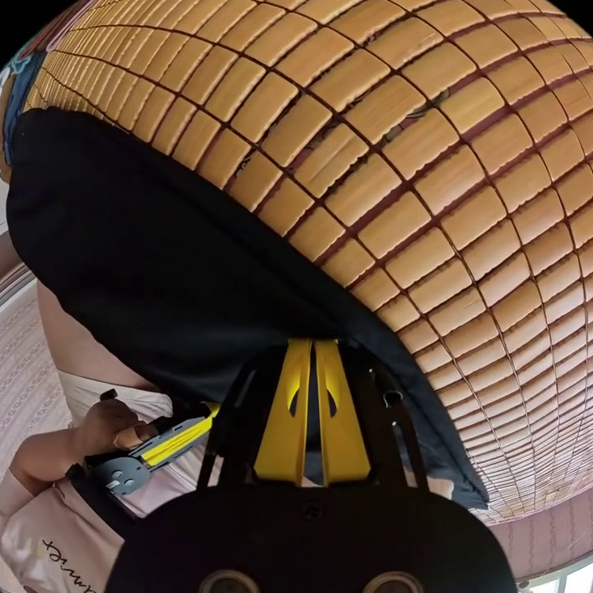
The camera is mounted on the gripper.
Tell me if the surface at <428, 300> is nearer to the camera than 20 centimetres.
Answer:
yes
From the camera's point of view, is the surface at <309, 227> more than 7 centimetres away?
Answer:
yes
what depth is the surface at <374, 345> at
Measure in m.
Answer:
About 0.122 metres.
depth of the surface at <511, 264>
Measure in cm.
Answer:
Roughly 8.4 centimetres.
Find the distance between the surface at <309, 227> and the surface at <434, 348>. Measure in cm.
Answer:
Close to 10.0 centimetres.
